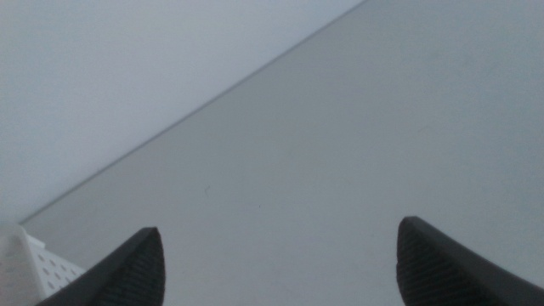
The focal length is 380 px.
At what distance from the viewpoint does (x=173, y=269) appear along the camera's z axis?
443 millimetres

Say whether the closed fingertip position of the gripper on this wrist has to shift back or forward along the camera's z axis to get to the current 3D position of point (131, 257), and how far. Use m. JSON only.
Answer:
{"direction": "back", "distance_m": 0.022}

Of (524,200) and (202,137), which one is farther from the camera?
(202,137)

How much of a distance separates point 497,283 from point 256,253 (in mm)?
367

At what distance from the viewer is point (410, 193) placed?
0.419 metres

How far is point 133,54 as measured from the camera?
1.405 feet

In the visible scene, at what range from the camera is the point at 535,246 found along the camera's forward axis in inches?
14.40

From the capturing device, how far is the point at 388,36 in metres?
0.525

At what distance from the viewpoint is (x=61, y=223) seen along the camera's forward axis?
1.680 feet

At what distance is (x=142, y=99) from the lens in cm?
48.6

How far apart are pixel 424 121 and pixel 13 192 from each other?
522 mm

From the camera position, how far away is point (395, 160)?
44.1 cm

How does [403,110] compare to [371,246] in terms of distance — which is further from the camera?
[403,110]

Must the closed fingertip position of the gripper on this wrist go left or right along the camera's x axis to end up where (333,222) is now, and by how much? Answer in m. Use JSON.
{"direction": "right", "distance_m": 0.064}

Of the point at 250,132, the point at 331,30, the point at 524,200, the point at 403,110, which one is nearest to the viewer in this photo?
the point at 524,200

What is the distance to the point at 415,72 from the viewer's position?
1.603 ft

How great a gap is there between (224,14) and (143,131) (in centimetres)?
19.8

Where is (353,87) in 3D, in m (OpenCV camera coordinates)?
(0.106, -0.085, 0.502)

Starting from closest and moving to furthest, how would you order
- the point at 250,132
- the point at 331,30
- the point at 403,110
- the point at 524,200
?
the point at 524,200 < the point at 403,110 < the point at 250,132 < the point at 331,30

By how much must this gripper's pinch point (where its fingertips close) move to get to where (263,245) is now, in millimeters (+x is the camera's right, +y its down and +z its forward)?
(-14, 73, 312)

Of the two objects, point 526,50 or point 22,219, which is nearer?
point 526,50

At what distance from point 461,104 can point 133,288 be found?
1.471ft

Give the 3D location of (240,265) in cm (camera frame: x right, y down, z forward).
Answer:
(-3.5, 12.6, 42.7)

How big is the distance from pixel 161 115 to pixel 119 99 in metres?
0.067

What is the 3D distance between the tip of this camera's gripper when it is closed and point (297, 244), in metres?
0.312

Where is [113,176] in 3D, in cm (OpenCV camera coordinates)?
(-21.7, 3.3, 52.8)

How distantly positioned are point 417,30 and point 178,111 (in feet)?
1.123
